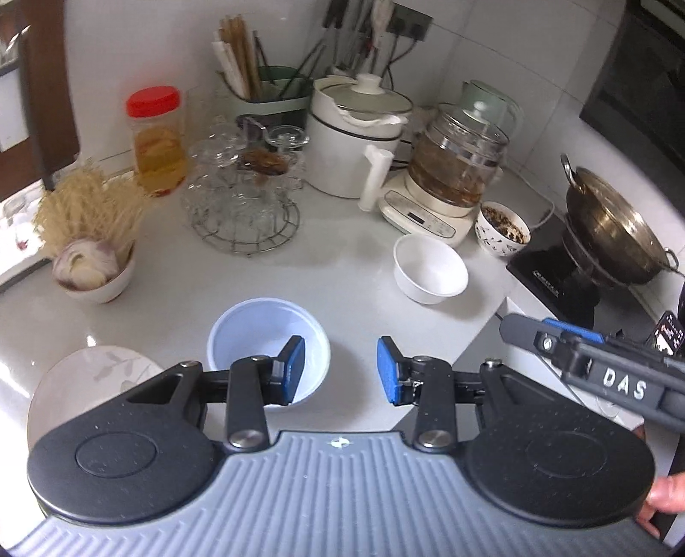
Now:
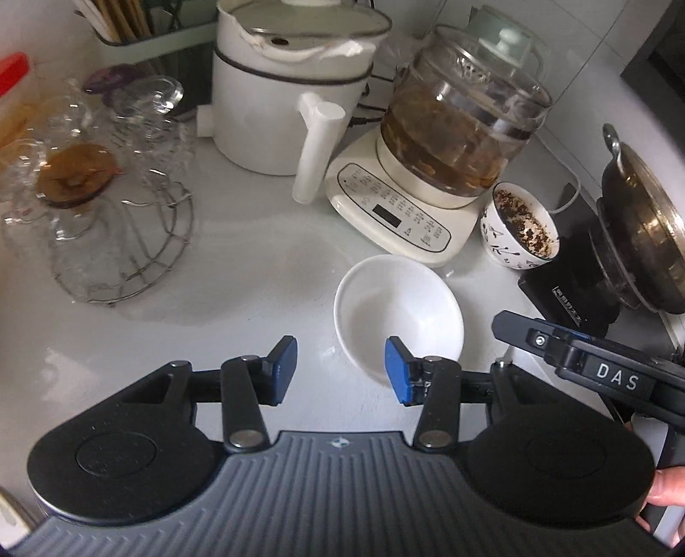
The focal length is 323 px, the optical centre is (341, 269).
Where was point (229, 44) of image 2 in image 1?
[323, 112]
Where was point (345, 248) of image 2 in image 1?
[391, 238]
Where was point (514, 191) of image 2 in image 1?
[497, 207]
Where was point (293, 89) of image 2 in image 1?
[362, 142]
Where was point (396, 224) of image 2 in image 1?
[421, 222]
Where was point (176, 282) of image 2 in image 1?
[292, 247]
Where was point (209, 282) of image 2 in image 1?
[313, 249]
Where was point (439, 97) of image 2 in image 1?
[442, 146]
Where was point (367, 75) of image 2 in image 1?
[400, 136]
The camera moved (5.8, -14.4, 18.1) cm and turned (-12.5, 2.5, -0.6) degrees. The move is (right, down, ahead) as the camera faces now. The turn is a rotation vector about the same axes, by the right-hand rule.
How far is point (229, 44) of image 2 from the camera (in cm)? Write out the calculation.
Match in image 1: (323, 112)
Lens distortion: too large to triangulate
Estimated depth ≈ 22.1 cm
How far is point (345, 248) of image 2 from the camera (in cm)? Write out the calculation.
Match in image 1: (391, 238)
Lens distortion: small
Without the rotation = (391, 238) rotated by (12.5, -2.5, 0.6) degrees = (379, 165)
Parallax in y = 165 - 248 = -83 px
Pixels from centre = 165 - 269 = -104 px
Depth = (focal length · move down - pixels from centre · move ahead) / parallax = (323 · (-14.4) - (-104) · 18.1) / (-83) = (-4651.2 - (-1882.4)) / (-83) = -2768.8 / (-83) = 33.4 cm
